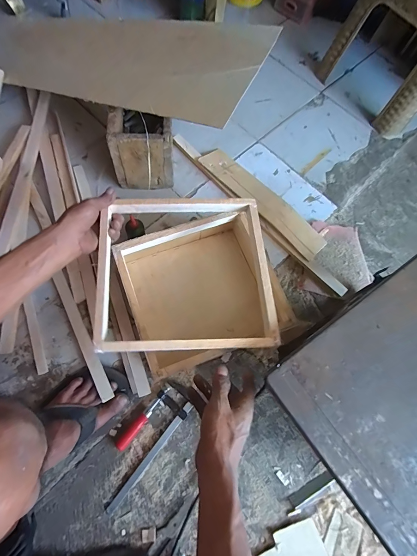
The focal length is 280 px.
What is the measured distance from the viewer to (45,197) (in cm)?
68.2

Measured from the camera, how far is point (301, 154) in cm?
81.6

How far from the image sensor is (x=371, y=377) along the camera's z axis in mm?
405

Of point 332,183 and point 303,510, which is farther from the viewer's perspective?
point 332,183

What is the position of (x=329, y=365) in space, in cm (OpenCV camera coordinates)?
(16.4, 12.1, 40.4)

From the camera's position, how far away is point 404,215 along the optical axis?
0.804 m

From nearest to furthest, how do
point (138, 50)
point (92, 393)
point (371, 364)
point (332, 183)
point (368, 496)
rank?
point (368, 496) → point (371, 364) → point (92, 393) → point (138, 50) → point (332, 183)

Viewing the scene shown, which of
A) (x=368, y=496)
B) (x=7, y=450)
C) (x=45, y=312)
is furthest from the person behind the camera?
(x=45, y=312)

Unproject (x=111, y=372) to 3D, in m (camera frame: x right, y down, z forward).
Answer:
(-0.202, 0.195, 0.564)

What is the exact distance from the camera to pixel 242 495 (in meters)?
0.542

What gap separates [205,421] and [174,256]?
0.380m

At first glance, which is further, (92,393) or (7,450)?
(92,393)

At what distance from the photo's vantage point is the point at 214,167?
0.745m

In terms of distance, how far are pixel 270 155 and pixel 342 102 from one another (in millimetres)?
332

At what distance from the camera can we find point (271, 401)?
60.2cm

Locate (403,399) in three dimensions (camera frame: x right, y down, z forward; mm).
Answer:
(256, 162, 398)

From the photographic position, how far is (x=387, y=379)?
40.6 centimetres

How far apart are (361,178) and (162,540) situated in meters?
0.960

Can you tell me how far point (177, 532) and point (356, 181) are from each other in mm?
914

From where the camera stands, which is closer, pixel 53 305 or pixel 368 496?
pixel 368 496

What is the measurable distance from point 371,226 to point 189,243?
0.496m

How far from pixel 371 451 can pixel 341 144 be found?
2.578ft

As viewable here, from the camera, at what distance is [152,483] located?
53.0 cm
